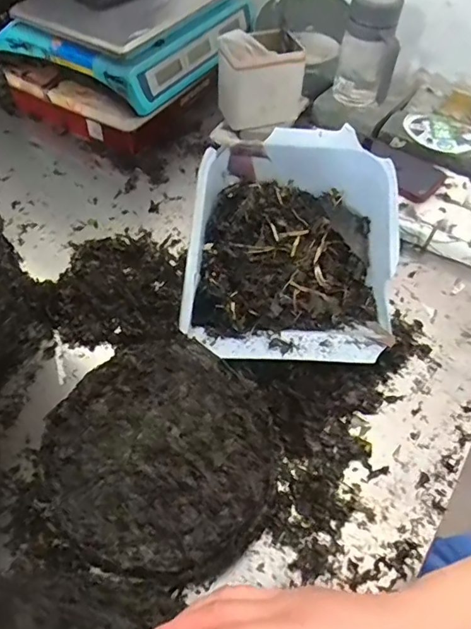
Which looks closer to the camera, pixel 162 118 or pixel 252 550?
pixel 252 550

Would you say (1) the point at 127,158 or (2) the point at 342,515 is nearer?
(2) the point at 342,515

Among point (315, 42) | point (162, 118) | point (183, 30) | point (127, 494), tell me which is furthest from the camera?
point (315, 42)

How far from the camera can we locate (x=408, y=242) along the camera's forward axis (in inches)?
28.26

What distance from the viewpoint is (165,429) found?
42.6cm

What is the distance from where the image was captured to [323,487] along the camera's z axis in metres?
0.48

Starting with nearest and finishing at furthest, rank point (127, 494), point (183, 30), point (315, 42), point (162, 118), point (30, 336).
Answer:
1. point (127, 494)
2. point (30, 336)
3. point (183, 30)
4. point (162, 118)
5. point (315, 42)

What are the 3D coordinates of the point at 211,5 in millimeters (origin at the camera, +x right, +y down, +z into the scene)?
(-41, -525, 802)

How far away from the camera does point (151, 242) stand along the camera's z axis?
0.68 meters

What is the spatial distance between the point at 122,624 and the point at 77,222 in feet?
1.79

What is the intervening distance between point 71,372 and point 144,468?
0.619 feet

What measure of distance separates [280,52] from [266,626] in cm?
76.5

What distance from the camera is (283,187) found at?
630mm

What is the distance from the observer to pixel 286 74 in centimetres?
74.7

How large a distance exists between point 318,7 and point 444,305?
2.393ft

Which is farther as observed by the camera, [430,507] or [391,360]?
[391,360]

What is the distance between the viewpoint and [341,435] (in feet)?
1.69

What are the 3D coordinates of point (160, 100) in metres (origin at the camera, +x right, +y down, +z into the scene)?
(-0.122, -0.343, 0.761)

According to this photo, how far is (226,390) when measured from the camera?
0.46 meters

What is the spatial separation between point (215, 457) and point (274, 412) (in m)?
0.12

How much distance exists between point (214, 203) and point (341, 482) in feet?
1.17

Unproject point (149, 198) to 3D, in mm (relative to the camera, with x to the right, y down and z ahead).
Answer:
(-136, -183, 746)

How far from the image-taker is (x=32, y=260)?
654 mm
